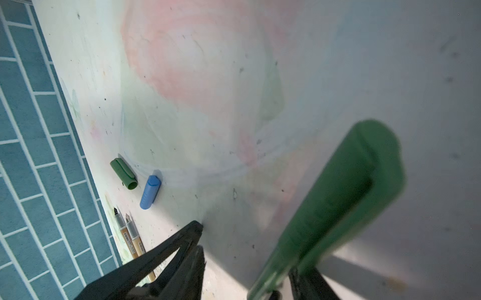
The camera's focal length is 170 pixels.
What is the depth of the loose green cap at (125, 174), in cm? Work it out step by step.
Real span ≈ 5.3 cm
Edges: (114, 158), (135, 188)
Span in the image = √((135 − 114)² + (188 − 158)²) = 37 px
Distance from the camera = focal length × real span / span in the image = 170 × 5.3 / 37 = 24.4 cm
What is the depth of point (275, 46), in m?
0.07
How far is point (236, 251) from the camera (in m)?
0.13
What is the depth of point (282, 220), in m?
0.10
